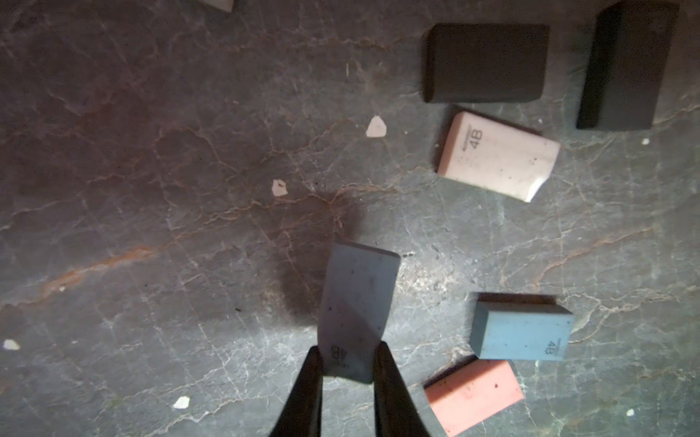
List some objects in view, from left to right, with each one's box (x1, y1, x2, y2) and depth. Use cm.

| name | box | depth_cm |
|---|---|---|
| small white fragment | [272, 180, 288, 197] | 10.7 |
| small white fragment | [366, 115, 386, 138] | 10.5 |
| black eraser | [424, 23, 549, 103] | 9.3 |
| pink eraser | [425, 360, 524, 437] | 12.4 |
| white eraser | [438, 112, 560, 202] | 10.0 |
| light blue eraser | [470, 302, 575, 361] | 11.7 |

